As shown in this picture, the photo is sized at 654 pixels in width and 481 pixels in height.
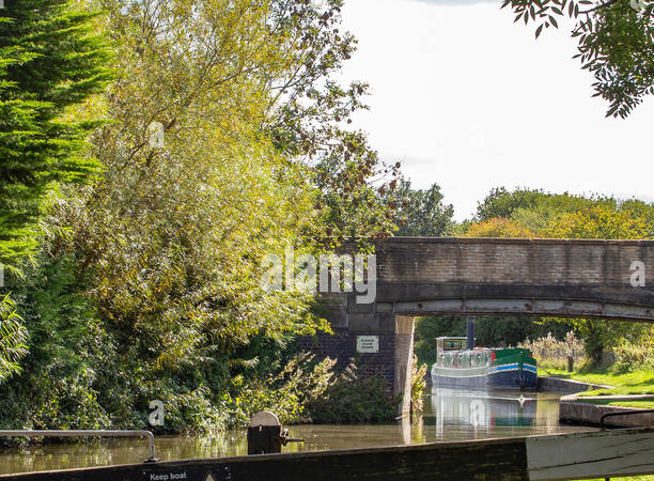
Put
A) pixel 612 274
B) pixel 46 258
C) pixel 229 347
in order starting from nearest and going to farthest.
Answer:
1. pixel 46 258
2. pixel 229 347
3. pixel 612 274

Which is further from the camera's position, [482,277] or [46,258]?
[482,277]

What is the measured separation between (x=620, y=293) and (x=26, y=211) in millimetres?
20581

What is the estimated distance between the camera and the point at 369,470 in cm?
898

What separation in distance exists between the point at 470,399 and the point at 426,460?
1741 inches

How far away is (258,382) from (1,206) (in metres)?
11.1

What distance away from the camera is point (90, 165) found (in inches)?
882

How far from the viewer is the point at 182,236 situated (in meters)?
27.3

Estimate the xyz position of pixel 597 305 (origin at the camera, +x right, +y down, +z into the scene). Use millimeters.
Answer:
(8358, 2005, 35980)

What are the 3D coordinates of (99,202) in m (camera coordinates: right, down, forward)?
(-5.14, -0.85, 26.47)

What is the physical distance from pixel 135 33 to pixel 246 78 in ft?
9.95

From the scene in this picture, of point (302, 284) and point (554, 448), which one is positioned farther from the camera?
point (302, 284)

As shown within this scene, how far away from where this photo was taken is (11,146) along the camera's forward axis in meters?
20.4

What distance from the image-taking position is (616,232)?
2619 inches

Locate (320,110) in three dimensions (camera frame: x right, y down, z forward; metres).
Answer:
(-0.24, -4.41, 40.24)

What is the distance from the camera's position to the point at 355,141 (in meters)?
39.9

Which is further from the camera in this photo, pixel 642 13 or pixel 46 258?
pixel 46 258

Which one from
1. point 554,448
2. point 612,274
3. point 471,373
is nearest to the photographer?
point 554,448

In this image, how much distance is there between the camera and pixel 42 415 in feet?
76.9

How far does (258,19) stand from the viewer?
3056 cm

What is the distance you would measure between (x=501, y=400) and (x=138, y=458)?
96.9ft

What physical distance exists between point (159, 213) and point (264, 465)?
18.2 meters

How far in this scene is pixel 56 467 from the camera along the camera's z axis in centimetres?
2083
